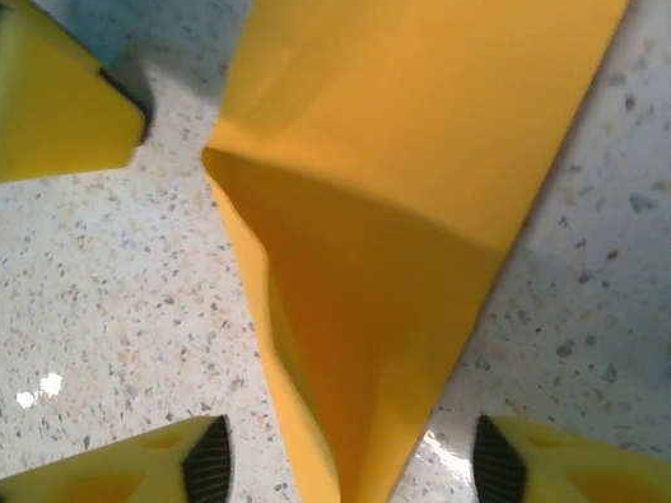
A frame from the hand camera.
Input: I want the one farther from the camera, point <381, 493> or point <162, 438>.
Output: Point <381, 493>.
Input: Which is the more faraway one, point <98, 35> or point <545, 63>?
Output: Point <98, 35>.
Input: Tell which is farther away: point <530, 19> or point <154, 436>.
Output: Point <530, 19>.
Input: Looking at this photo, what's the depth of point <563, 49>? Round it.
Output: 11 cm.
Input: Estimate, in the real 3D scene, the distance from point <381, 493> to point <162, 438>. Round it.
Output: 7 cm.
